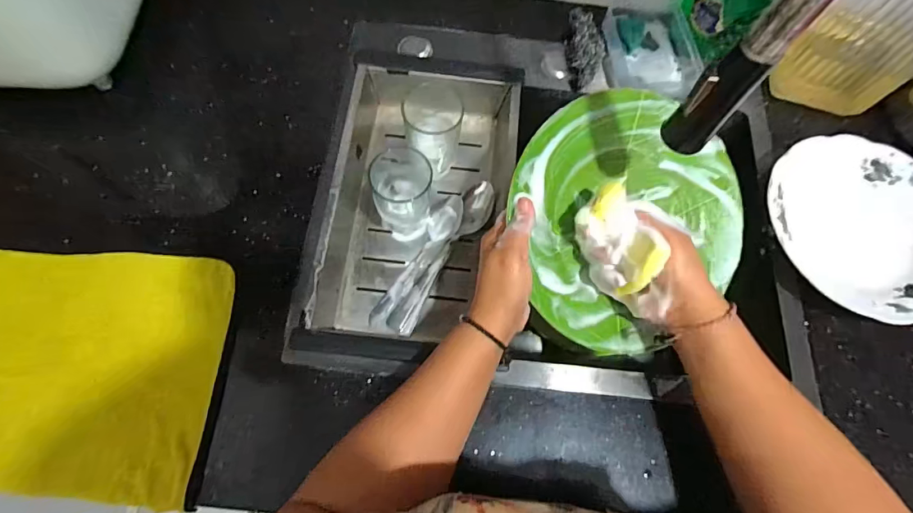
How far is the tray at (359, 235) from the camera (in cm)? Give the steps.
Opposite edges: (443, 59), (368, 372)
True size ≈ 36.9 cm
Size in pixels = sqrt((443 - 368)^2 + (372 - 59)^2) = 322 px
Focal length ≈ 440 px
Distance = focal length * true size / size in pixels = 440 * 36.9 / 322 = 50.4 cm
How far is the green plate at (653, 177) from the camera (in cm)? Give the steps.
Opposite edges: (628, 88), (628, 356)
True size ≈ 26.1 cm
Size in pixels = 356 - 88 = 268 px
Distance = focal length * true size / size in pixels = 440 * 26.1 / 268 = 42.9 cm
